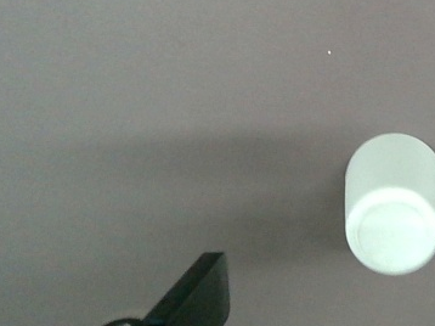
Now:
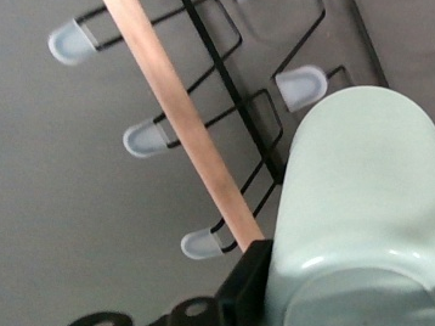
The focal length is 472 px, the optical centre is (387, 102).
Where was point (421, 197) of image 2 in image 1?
moved
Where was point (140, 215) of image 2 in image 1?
out of view
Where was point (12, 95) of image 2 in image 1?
out of view
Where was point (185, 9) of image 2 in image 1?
out of view
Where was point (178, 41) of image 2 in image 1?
out of view
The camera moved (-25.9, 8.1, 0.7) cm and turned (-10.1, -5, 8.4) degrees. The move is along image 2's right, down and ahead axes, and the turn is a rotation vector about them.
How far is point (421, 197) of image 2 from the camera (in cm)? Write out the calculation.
Same point in image 1: it moved, so can't triangulate
Estimated depth ~ 14.2 cm
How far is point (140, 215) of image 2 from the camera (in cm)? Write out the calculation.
Same point in image 1: out of view, so can't triangulate
Estimated depth ~ 47.0 cm
